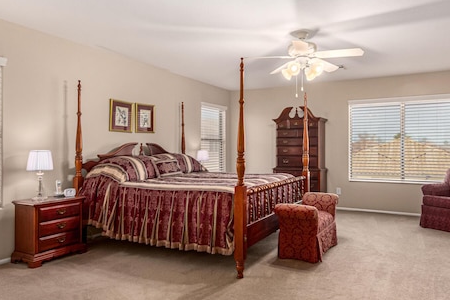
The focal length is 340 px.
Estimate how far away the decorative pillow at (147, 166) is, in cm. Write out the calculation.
Edge pixels: (144, 155), (153, 178)
True size ≈ 33.2 cm
Size in the image = √((153 - 144)² + (178 - 155)²) = 25 px
Depth = focal length × true size / size in the image = 340 × 33.2 / 25 = 451.5 cm
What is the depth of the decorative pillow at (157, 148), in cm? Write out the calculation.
Edge pixels: (144, 151), (168, 151)
True size ≈ 38.4 cm
Size in the image = 168 - 144 = 24 px
Depth = focal length × true size / size in the image = 340 × 38.4 / 24 = 544.0 cm
